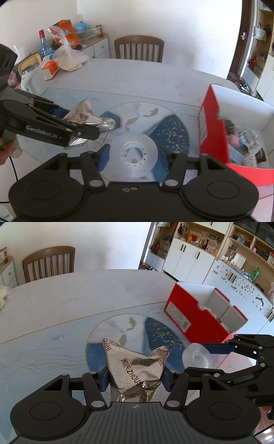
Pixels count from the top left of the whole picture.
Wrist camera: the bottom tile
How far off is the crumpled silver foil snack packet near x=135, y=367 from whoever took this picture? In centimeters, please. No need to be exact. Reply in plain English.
It's about 12cm away.
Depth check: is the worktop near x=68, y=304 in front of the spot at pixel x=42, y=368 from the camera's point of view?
nope
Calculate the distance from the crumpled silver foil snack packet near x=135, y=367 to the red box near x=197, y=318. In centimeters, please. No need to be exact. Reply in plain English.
Around 26cm, point to point.
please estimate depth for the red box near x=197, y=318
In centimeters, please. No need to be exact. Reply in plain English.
Close to 30cm.
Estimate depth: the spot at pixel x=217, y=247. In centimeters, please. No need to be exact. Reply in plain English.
About 143cm from the camera.
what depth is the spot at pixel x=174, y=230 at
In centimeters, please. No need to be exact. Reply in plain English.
Roughly 180cm.
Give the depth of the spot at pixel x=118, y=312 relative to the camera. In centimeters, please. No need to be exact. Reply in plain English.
35cm from the camera.
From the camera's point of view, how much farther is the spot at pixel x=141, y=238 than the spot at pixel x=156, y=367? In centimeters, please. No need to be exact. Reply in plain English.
by 89cm
